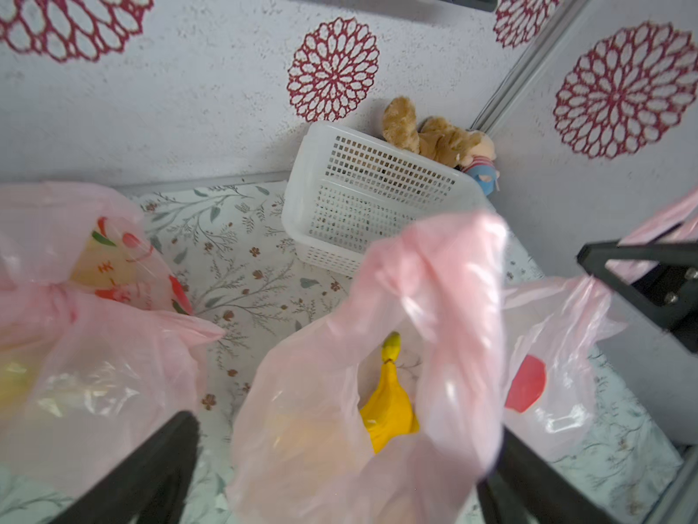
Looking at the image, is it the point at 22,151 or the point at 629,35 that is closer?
the point at 22,151

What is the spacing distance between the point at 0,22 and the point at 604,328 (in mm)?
631

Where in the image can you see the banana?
(388, 404)

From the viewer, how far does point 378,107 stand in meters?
0.58

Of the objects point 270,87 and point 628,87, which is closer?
point 270,87

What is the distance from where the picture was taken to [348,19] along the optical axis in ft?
1.39

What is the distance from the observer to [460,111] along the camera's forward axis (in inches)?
27.81

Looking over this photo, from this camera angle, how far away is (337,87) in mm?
507

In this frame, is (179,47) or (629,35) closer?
(179,47)

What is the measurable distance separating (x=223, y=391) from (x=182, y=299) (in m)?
0.12

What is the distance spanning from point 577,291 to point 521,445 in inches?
9.27

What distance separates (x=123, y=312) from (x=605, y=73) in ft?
2.82

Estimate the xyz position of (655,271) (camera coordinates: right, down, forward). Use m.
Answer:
(0.232, 0.007, 0.230)

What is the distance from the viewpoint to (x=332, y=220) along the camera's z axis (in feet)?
1.79

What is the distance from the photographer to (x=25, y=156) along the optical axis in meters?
0.38

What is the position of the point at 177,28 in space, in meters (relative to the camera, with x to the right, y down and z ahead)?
(-0.207, -0.264, 0.344)

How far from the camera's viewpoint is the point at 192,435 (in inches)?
3.45

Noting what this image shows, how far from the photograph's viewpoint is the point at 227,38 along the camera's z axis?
1.229 feet
